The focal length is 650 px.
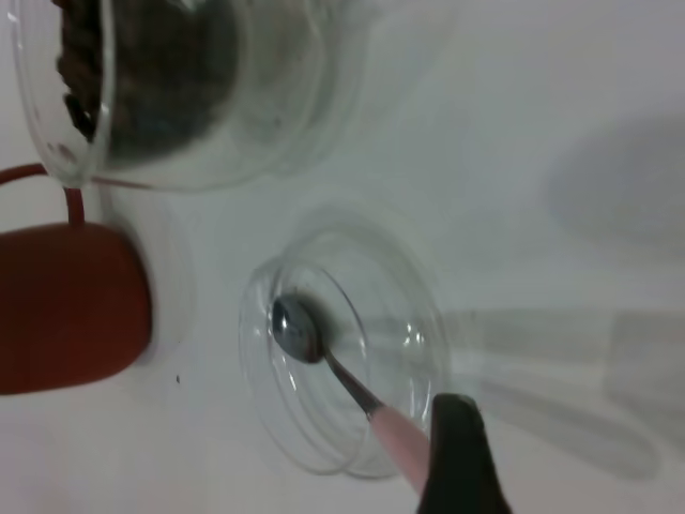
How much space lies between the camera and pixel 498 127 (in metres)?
0.17

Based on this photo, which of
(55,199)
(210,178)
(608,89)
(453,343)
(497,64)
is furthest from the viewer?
(55,199)

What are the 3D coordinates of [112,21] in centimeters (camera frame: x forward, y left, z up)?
(16.0, 5.5, 5.9)

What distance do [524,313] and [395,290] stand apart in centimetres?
4.8

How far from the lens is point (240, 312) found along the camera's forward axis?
288 mm

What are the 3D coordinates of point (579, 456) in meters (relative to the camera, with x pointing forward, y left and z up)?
(0.166, -0.061, -0.049)

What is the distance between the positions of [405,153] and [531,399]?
7.9 cm

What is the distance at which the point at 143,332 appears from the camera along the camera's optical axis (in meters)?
0.36

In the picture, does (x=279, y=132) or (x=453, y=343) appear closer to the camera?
(x=453, y=343)

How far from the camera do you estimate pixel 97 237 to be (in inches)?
14.01

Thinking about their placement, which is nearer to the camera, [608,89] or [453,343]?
[608,89]

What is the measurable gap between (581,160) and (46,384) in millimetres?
290

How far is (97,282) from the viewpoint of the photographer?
33.8 centimetres

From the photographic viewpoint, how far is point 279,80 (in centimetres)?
21.8

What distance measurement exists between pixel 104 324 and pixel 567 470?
0.25 meters

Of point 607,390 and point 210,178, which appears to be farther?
point 210,178

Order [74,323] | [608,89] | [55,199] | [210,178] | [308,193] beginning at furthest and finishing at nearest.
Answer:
[55,199]
[74,323]
[210,178]
[308,193]
[608,89]

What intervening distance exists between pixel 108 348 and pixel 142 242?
0.195 ft

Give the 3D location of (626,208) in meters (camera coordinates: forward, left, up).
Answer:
(0.147, -0.065, 0.012)

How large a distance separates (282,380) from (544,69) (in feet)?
0.54

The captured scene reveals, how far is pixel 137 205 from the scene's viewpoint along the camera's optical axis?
0.35m

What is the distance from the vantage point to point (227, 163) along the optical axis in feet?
0.91

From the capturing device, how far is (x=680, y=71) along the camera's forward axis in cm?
13.4
